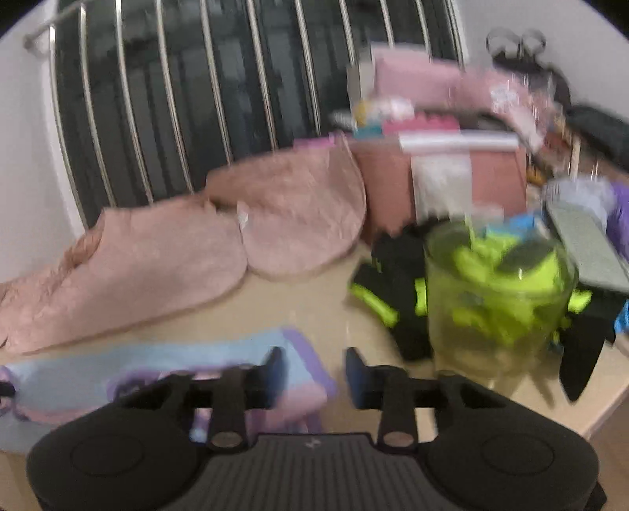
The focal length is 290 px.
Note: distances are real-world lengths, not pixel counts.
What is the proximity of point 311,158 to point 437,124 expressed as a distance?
291 mm

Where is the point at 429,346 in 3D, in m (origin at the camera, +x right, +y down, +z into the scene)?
(0.084, 0.045, 0.198)

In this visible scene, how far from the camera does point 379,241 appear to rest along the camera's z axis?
0.938 feet

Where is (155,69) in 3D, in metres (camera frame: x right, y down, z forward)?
(-0.476, -0.644, 0.599)

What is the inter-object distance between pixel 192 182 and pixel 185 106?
246 millimetres

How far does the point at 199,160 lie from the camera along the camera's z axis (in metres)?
0.774

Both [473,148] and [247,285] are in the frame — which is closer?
[473,148]

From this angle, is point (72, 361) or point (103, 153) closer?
point (72, 361)

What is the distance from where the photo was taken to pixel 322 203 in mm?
459

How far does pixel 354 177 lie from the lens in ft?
1.140

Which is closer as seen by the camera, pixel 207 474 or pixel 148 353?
pixel 207 474

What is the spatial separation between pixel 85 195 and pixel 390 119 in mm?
952

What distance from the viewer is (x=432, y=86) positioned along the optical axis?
0.469m

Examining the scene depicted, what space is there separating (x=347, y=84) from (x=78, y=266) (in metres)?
0.896

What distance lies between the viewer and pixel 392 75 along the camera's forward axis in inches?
18.19

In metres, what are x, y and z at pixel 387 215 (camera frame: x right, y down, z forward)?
(0.085, -0.081, 0.331)

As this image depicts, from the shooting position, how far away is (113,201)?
730 millimetres

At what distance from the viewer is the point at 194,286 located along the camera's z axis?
36.9cm

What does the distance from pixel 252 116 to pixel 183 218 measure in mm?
387

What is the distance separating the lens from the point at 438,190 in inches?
10.69

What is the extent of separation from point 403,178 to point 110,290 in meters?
0.479

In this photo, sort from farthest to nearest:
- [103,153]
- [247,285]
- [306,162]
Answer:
[103,153], [306,162], [247,285]

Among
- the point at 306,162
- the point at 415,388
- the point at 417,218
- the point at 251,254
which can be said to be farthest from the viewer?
the point at 306,162
